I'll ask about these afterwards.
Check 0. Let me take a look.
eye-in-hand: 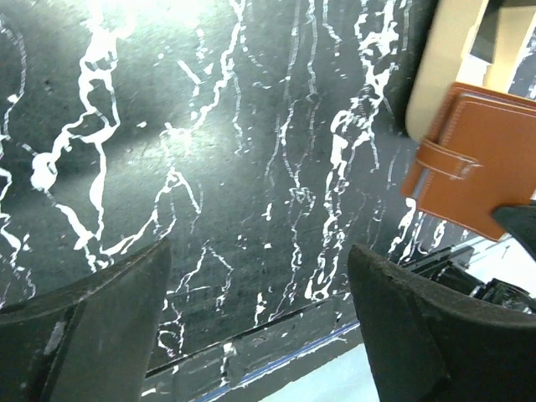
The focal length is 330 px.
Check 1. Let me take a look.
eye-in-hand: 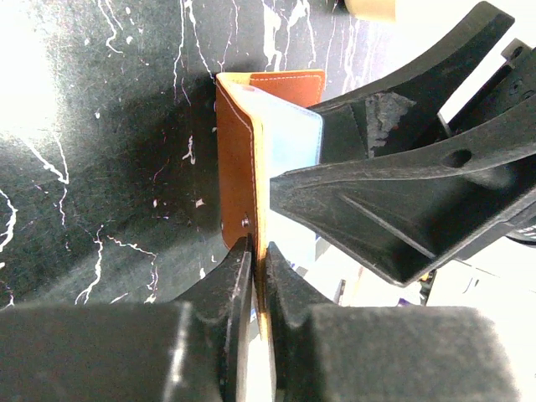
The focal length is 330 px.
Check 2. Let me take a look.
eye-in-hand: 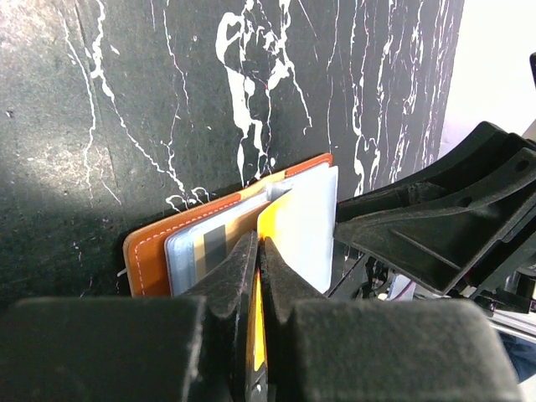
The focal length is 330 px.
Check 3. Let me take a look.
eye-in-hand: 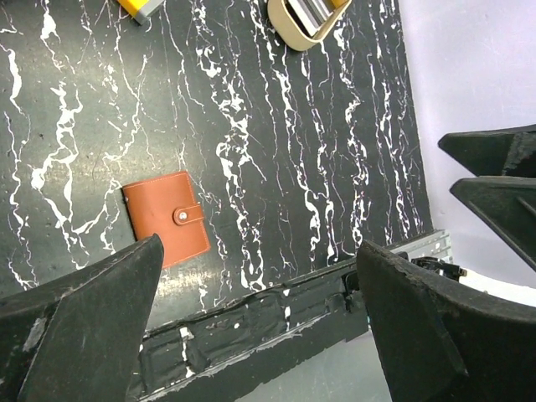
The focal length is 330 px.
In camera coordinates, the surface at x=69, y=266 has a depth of 33.6 centimetres.
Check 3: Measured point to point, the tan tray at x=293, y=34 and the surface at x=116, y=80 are 28.3 centimetres apart.
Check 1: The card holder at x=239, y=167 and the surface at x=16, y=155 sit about 7.4 centimetres from each other.
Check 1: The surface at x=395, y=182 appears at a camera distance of 13.2 centimetres.
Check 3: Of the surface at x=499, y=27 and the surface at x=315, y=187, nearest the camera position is the surface at x=315, y=187.
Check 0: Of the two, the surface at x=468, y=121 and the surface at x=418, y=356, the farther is the surface at x=468, y=121.
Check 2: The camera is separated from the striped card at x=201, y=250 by 13.3 centimetres.
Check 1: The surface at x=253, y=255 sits 12.9 centimetres from the camera.
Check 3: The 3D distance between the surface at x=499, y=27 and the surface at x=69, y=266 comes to 85.0 centimetres.
